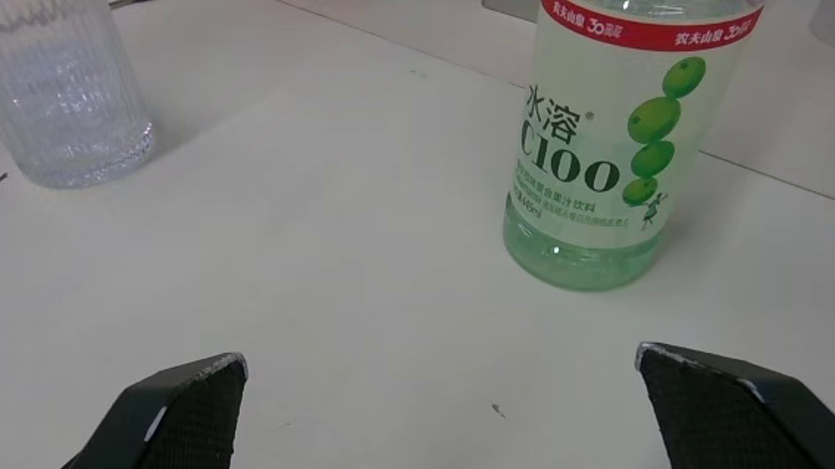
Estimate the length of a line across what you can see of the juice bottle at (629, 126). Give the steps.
Physical size ≈ 5.7 cm
Edge pixels: (524, 109), (701, 138)
Size in pixels = sqrt((701 - 524)^2 + (138 - 109)^2) = 179 px
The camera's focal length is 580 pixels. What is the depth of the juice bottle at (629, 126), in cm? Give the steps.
Depth = focal length * physical size / size in pixels = 580 * 5.7 / 179 = 18.5 cm
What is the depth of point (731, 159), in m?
0.273
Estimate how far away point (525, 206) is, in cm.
21.2
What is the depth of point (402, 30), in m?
0.373
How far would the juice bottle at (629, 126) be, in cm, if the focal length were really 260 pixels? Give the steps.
Depth = focal length * physical size / size in pixels = 260 * 5.7 / 179 = 8.3 cm
